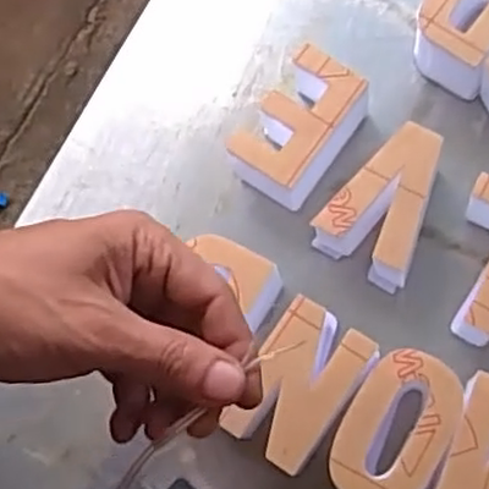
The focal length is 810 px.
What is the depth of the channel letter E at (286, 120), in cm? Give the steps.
Endpoints: (341, 63), (253, 187)
Actual span ≈ 9.3 cm
Apparent span = √((341 - 253)² + (187 - 63)²) = 152 px
Distance = focal length × actual span / apparent span = 810 × 9.3 / 152 = 49.6 cm
